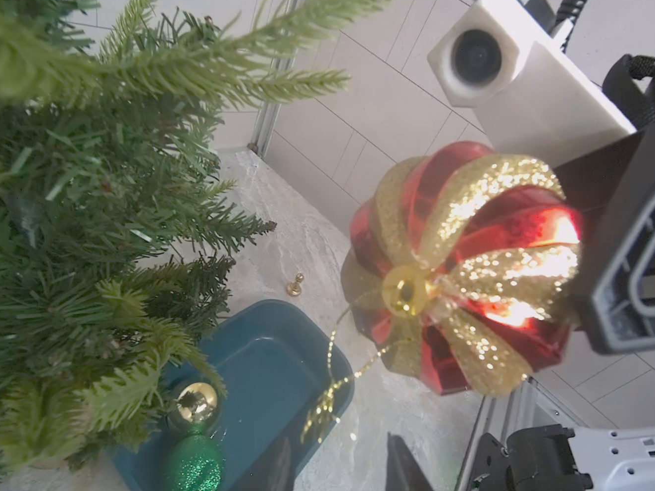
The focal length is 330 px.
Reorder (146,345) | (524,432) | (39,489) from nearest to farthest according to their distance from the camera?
(146,345) → (39,489) → (524,432)

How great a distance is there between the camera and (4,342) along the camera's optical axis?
13.6 centimetres

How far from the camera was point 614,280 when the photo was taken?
7.8 centimetres

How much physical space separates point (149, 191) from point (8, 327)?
81 mm

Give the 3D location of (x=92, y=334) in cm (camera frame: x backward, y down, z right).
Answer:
(-14.0, 3.4, -9.5)

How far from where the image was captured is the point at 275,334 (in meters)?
0.462

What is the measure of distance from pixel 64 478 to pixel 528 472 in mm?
452

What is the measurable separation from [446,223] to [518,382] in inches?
1.78

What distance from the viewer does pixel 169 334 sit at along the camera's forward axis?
16.5cm

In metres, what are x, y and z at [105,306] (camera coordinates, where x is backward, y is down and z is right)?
(-0.146, 0.025, -0.094)

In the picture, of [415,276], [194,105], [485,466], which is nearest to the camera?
[415,276]

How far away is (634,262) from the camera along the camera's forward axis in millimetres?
80

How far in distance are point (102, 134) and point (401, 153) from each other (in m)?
0.611

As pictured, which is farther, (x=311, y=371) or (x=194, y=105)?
(x=311, y=371)

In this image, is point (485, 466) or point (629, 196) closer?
point (629, 196)

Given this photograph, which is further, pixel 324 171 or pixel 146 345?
pixel 324 171

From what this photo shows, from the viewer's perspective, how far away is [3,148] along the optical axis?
0.384 feet

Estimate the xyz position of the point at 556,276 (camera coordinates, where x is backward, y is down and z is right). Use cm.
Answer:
(-8.2, 0.8, 5.9)

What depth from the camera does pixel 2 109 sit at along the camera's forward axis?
11.2cm

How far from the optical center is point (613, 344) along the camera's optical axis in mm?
74

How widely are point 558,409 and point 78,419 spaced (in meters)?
0.763

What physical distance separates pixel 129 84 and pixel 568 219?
13.2cm

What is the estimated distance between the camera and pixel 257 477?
0.246 feet
